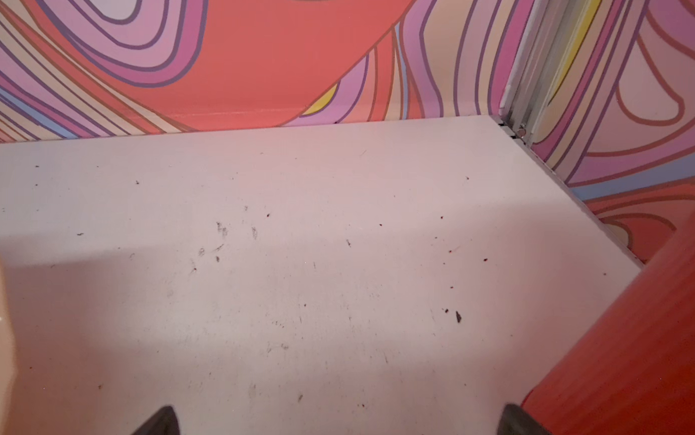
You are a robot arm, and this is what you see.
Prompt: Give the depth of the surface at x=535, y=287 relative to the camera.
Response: 23.3 centimetres

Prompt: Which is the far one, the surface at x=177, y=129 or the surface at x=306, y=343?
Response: The surface at x=177, y=129

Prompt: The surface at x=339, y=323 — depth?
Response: 20.7 centimetres

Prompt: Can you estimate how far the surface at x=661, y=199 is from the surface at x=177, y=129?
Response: 49.6 centimetres

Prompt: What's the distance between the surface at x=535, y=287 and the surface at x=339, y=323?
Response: 13.6 centimetres

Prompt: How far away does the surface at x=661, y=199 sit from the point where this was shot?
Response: 30.3 centimetres

